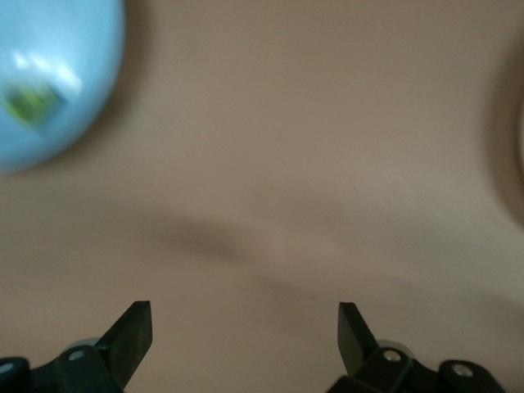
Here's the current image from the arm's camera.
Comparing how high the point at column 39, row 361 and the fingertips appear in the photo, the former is lower.
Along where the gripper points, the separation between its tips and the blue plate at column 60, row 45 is 6.6 centimeters.
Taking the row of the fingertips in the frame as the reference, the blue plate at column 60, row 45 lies above it.
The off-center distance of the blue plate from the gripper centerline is 13.0 centimeters to the left.
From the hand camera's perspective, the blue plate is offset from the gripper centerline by 16.3 centimeters up.
